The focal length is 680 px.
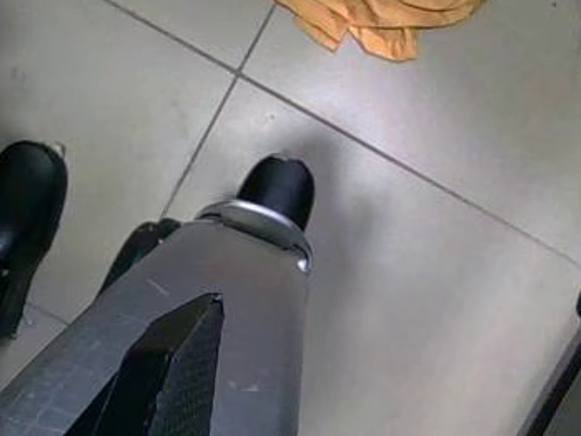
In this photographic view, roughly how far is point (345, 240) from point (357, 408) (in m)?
0.17

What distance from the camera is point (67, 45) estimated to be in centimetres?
62.4

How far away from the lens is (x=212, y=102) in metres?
0.63

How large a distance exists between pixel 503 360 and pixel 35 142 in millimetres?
490

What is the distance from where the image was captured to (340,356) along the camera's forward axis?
65.0cm

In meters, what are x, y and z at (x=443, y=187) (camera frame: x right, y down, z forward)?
(0.145, -0.029, 0.633)

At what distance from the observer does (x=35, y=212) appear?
614mm

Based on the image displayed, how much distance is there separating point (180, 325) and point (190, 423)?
0.01m

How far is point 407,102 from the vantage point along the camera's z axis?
2.050ft

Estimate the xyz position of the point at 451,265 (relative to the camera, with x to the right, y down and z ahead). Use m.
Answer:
(0.155, 0.046, 0.640)

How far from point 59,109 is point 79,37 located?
68mm

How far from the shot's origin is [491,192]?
0.63 meters

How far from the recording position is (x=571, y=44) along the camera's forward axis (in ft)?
2.02

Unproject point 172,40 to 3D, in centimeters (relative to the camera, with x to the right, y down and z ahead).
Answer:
(-10.7, -16.1, 62.2)

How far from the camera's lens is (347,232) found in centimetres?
63.9

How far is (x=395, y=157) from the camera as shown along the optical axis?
63.0 cm

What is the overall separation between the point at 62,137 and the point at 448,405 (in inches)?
17.62

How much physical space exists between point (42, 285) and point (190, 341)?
593mm
